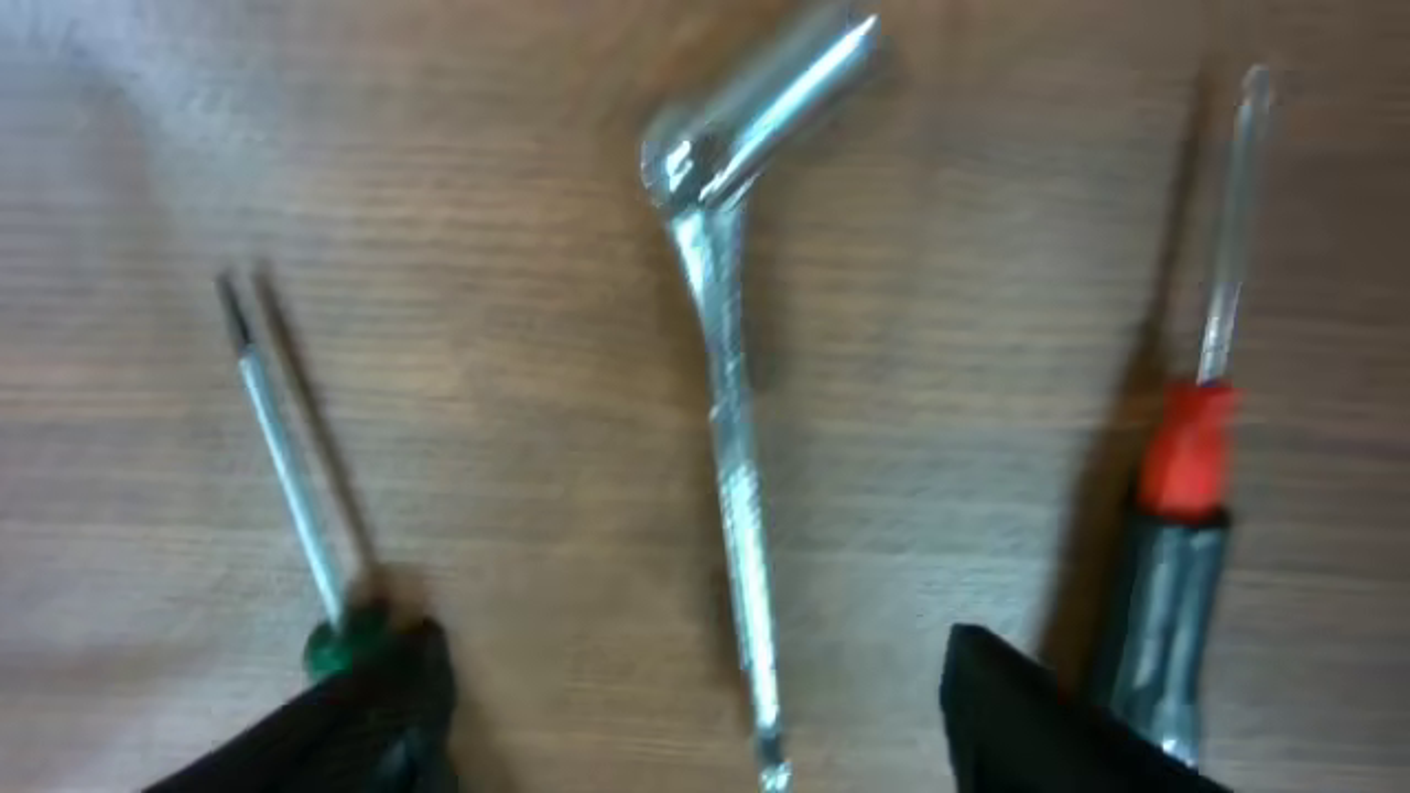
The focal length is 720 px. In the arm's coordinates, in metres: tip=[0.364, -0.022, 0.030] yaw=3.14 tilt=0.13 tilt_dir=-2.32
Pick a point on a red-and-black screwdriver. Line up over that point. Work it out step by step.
Red-and-black screwdriver: at (1192, 476)
Spot straight below the gripper: (678, 507)
Offset right in the picture ≈ 0.090 m
Offset up in the picture ≈ 0.009 m
Picture right, in the arm's axes = (cos(yaw), sin(yaw)) = (cos(3.14), sin(3.14)) = (-1.000, 0.002)
Picture up, in the arm's axes = (-sin(yaw), cos(yaw)) = (-0.002, -1.000)
Move = offset right * picture right + offset up * picture up = 0.090 * (-1.000, 0.002) + 0.009 * (-0.002, -1.000) = (-0.090, -0.009) m
New position = tip + move = (0.364, -0.022) + (-0.090, -0.009) = (0.274, -0.031) m
Distance to move = sqrt((-0.090)^2 + (-0.009)^2) = 0.090 m
Lined up already (within 0.02 m)? 0.090 >= 0.02, so no
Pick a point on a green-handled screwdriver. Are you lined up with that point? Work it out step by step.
Green-handled screwdriver: at (289, 496)
Spot straight below the gripper: (678, 507)
Offset right in the picture ≈ -0.070 m
Offset up in the picture ≈ 0.005 m
Picture right, in the arm's axes = (cos(yaw), sin(yaw)) = (cos(3.14), sin(3.14)) = (-1.000, 0.002)
Picture up, in the arm's axes = (-sin(yaw), cos(yaw)) = (-0.002, -1.000)
Move = offset right * picture right + offset up * picture up = -0.070 * (-1.000, 0.002) + 0.005 * (-0.002, -1.000) = (0.070, -0.005) m
New position = tip + move = (0.364, -0.022) + (0.070, -0.005) = (0.434, -0.027) m
Distance to move = sqrt(0.070^2 + (-0.005)^2) = 0.070 m
Lined up (within 0.02 m)? 0.070 >= 0.02, so no
